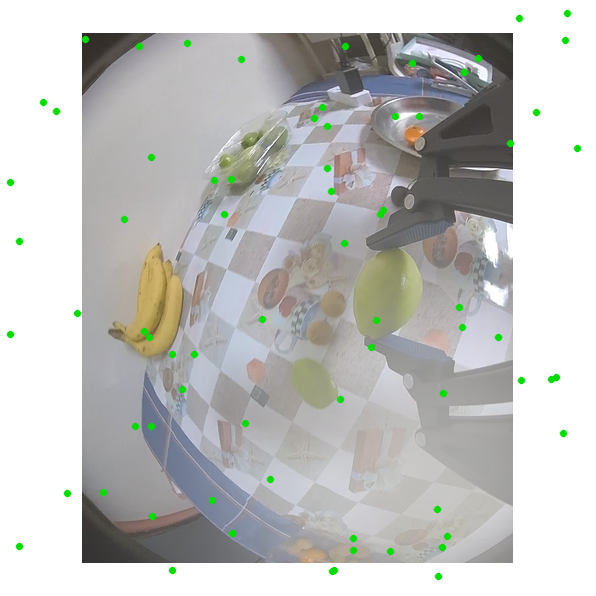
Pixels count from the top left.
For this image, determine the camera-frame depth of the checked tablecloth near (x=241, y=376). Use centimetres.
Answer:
24.4
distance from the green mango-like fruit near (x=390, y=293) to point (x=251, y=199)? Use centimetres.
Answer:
30.4
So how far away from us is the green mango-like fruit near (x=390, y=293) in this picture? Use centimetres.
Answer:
8.9
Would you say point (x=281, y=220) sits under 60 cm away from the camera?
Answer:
Yes.
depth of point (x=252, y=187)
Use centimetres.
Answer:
32.4
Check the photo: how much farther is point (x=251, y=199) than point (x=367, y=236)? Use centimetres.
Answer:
10.1
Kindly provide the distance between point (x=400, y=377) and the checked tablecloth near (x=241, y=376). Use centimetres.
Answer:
18.9
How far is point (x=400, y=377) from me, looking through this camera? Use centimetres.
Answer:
16.6
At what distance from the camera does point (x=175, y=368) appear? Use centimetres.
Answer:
31.5
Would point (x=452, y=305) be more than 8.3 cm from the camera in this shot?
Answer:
Yes.
